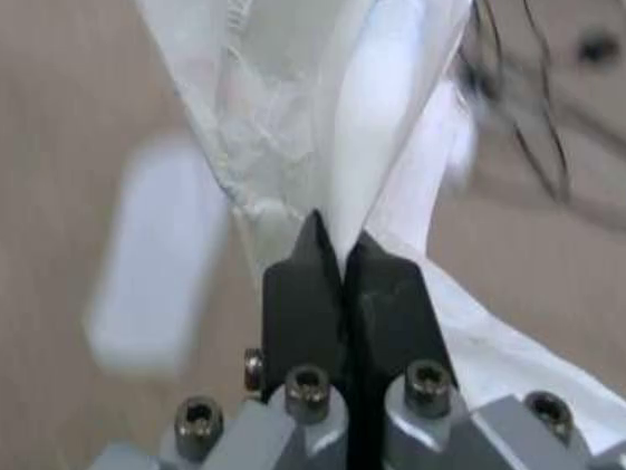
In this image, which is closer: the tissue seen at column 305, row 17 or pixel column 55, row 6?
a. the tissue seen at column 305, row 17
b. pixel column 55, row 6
a. the tissue seen at column 305, row 17
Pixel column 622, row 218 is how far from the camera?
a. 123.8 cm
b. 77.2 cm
b. 77.2 cm
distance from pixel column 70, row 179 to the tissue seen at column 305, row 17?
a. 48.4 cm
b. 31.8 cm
a. 48.4 cm
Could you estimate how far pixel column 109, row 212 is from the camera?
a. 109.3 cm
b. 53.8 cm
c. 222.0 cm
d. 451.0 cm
b. 53.8 cm
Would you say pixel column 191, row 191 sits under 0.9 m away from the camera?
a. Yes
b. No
a. Yes
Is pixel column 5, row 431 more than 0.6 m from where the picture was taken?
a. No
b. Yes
a. No
